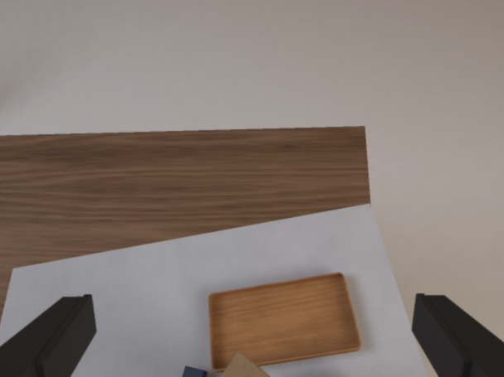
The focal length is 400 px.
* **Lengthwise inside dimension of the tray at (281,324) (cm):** 16
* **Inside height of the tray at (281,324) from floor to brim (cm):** 1
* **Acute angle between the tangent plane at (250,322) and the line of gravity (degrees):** 90
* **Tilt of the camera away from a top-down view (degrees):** 33
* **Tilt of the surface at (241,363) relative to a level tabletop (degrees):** 0
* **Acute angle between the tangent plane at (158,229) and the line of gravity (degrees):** 90
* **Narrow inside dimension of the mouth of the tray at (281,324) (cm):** 8
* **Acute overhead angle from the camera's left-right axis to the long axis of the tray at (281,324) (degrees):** 6
